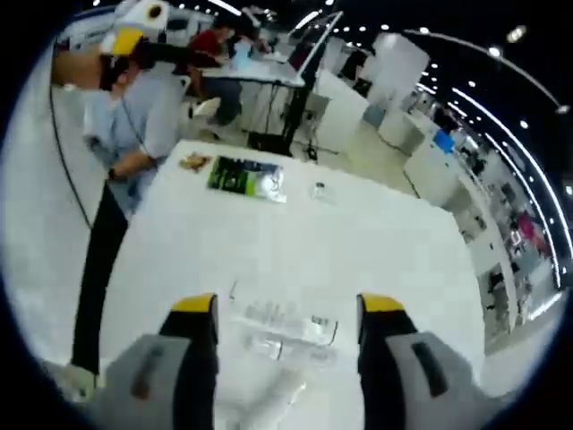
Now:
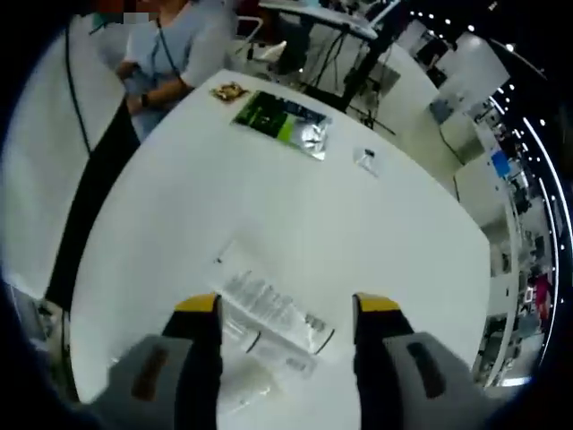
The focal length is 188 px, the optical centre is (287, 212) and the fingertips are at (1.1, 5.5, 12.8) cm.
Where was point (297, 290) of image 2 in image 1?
[299, 302]
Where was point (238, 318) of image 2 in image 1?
[262, 335]
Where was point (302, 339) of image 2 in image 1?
[314, 336]
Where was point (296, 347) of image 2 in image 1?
[313, 343]
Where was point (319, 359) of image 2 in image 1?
[334, 348]
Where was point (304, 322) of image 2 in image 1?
[312, 322]
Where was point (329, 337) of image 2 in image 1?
[335, 327]
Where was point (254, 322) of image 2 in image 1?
[273, 333]
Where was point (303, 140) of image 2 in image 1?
[267, 190]
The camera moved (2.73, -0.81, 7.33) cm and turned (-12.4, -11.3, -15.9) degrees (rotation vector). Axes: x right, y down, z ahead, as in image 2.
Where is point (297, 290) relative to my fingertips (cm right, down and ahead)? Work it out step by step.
Same point in image 1: (299, 302)
Lens distortion: too large to triangulate
Depth ~ 21.3 cm
Right of the camera ~ 1.1 cm
Down from the camera ~ 9.4 cm
Offset = (right, down, depth) - fingertips = (1.1, 9.4, 21.3) - (1.1, 5.5, 12.8) = (0.0, 3.9, 8.5) cm
Between the fingers? no
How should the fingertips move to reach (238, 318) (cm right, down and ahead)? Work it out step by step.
Same point in image 1: (262, 335)
Lens distortion: too large to triangulate
Depth ~ 17.4 cm
Right of the camera ~ -5.3 cm
Down from the camera ~ 11.4 cm
Offset = (right, down, depth) - fingertips = (-5.3, 11.4, 17.4) - (1.1, 5.5, 12.8) = (-6.4, 5.9, 4.6) cm
Between the fingers? no
